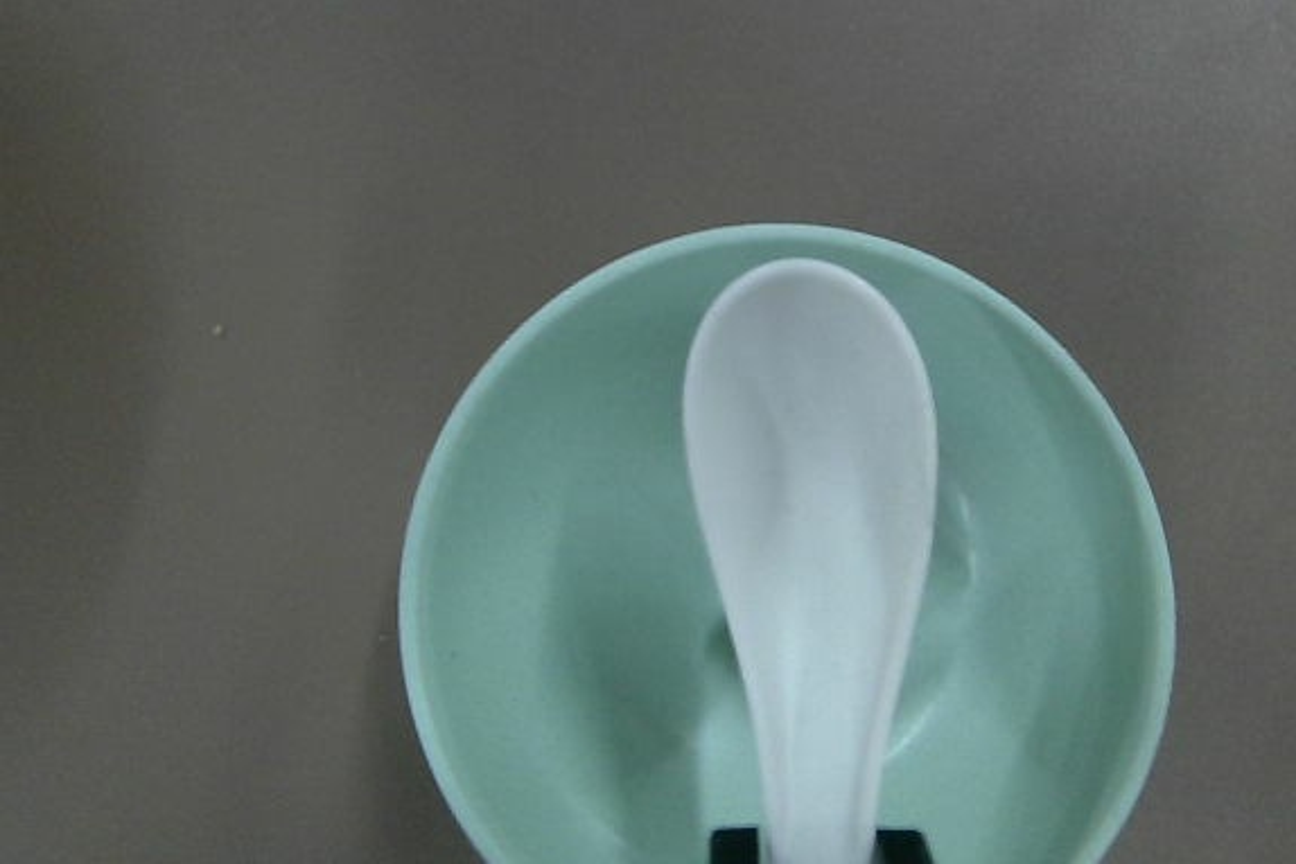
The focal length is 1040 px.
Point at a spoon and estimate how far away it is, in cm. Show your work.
Location: (809, 504)
Endpoints: (710, 561), (929, 561)
Size in pixels = 929 - 710 = 219 px
Physical size: about 3.4 cm
Distance from the camera = focal length * physical size / size in pixels = 1040 * 3.4 / 219 = 16.1 cm
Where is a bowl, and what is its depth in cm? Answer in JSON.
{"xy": [486, 574], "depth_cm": 20.4}
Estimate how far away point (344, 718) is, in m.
0.242
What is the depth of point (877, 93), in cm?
24.3
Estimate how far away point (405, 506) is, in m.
0.245
